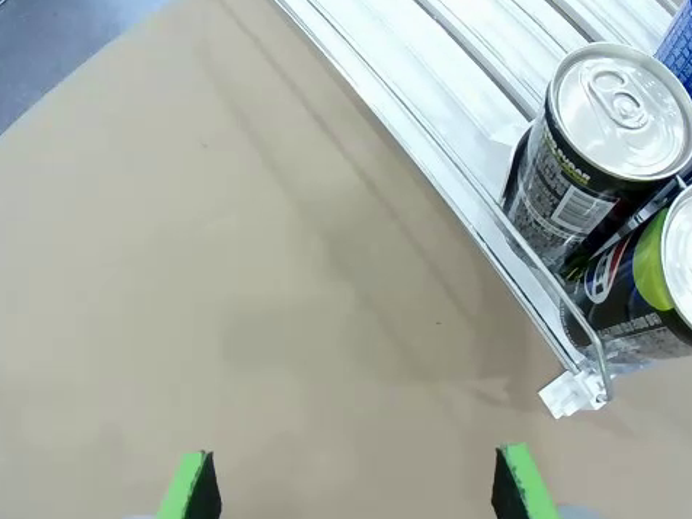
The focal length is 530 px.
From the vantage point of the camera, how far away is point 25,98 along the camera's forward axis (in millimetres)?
1481

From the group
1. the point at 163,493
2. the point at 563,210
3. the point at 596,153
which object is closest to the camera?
the point at 596,153

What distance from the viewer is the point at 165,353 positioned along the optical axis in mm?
278

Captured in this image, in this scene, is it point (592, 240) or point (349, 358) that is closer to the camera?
point (592, 240)

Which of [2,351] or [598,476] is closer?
[598,476]

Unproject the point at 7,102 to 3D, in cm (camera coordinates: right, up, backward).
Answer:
(-116.6, 56.1, -149.3)

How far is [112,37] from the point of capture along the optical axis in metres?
1.48

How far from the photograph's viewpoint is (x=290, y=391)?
0.26 m

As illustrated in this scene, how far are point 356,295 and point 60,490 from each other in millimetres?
219

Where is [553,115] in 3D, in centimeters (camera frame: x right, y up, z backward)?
(6.3, 4.5, -14.9)

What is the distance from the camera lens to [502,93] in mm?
280

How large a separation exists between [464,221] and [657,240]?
0.435 feet

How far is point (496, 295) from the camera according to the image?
0.26 m

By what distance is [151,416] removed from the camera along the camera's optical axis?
0.27m

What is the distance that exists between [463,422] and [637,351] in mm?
102

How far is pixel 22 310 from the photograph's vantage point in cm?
29.9

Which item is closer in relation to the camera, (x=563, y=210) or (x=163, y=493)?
(x=563, y=210)

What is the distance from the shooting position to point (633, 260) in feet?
0.50

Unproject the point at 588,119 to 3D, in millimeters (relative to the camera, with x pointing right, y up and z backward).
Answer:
(75, 44, -147)

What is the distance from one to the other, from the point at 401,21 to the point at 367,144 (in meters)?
0.09

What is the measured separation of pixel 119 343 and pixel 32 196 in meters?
0.13

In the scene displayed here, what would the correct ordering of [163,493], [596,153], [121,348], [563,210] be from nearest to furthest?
[596,153] → [563,210] → [163,493] → [121,348]

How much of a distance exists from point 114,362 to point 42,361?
2.24 inches
